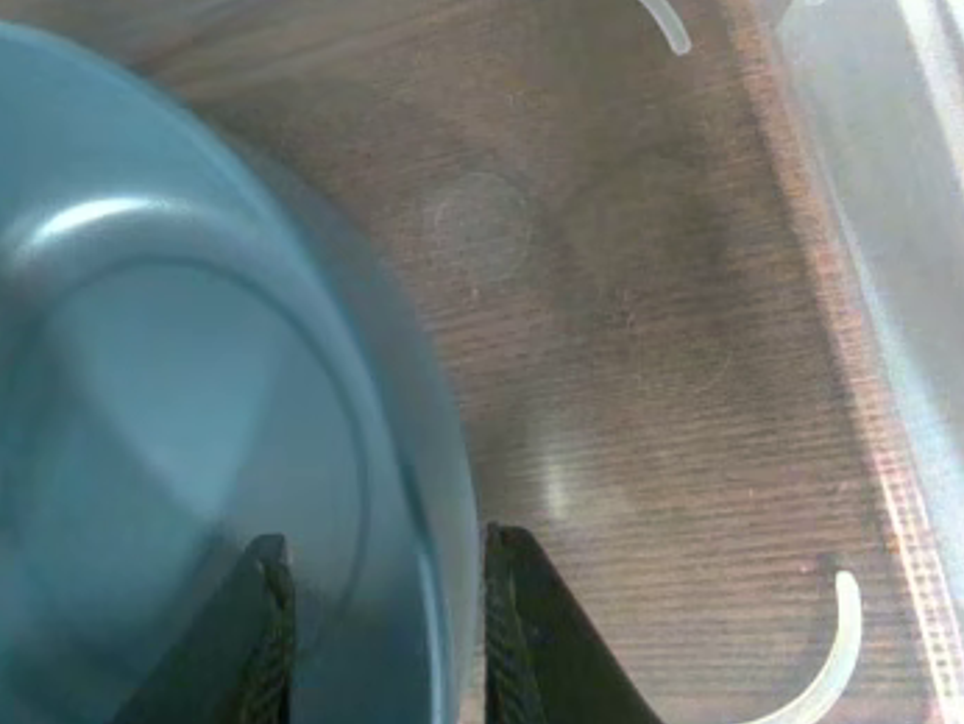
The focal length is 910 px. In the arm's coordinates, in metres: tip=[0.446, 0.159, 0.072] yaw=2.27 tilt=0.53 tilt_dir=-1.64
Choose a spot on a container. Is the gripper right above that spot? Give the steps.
Container: pixel (714, 240)
Where the gripper would land: (531, 408)
Gap right in the image ~ 0.031 m
Gap up in the image ~ 0.033 m
Image right, in the arm's axes = (cos(yaw), sin(yaw)) = (cos(2.27), sin(2.27)) = (-0.644, 0.765)
Image up, in the arm's axes = (-sin(yaw), cos(yaw)) = (-0.765, -0.644)
Move = gap right * image right + gap up * image up = 0.031 * (-0.644, 0.765) + 0.033 * (-0.765, -0.644) = (-0.045, 0.002) m
Target = tip + move = (0.446, 0.159) + (-0.045, 0.002) = (0.401, 0.161) m
Length of the move = sqrt((-0.045)**2 + 0.002**2) = 0.045 m
Lined up (within 0.02 m)? 0.045 >= 0.02, so no
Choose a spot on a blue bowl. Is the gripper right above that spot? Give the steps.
Blue bowl: pixel (20, 355)
Where the gripper would land: (531, 408)
Gap right in the image ~ -0.103 m
Gap up in the image ~ 0.005 m
Image right, in the arm's axes = (cos(yaw), sin(yaw)) = (cos(2.27), sin(2.27)) = (-0.644, 0.765)
Image up, in the arm's axes = (-sin(yaw), cos(yaw)) = (-0.765, -0.644)
Move = gap right * image right + gap up * image up = -0.103 * (-0.644, 0.765) + 0.005 * (-0.765, -0.644) = (0.063, -0.082) m
Target = tip + move = (0.446, 0.159) + (0.063, -0.082) = (0.509, 0.077) m
Length of the move = sqrt(0.063**2 + (-0.082)**2) = 0.103 m
Lined up (within 0.02 m)? 0.103 >= 0.02, so no
